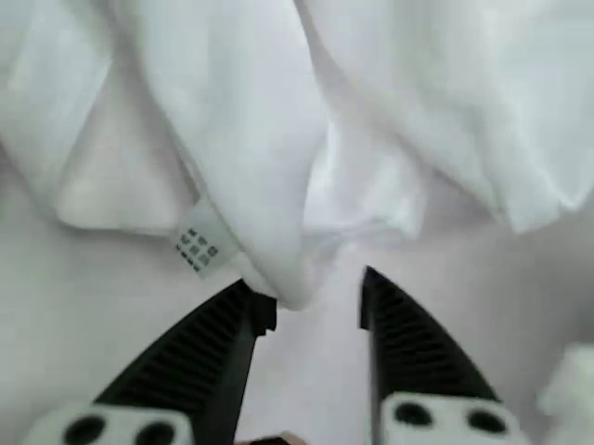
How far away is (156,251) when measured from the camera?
5.88 inches

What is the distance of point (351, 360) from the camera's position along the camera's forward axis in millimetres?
169

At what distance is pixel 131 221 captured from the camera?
158 mm

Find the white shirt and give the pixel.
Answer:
[279,139]

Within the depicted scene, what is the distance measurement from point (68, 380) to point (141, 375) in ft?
0.29

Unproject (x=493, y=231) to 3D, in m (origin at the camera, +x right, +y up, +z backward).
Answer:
(0.072, -0.003, -0.153)

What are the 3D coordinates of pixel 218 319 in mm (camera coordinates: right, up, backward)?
(-24, -30, -129)

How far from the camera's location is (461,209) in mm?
149

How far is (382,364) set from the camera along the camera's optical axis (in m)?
0.11

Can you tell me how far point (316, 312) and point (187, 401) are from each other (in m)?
0.07

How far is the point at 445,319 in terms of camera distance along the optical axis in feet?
0.54

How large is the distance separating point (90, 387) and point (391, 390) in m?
0.13

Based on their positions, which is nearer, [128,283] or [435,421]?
[435,421]

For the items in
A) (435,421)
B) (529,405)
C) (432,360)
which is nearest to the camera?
(435,421)

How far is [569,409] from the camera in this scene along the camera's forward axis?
0.596ft

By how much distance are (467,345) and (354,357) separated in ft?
0.15

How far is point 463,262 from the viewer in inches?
6.18
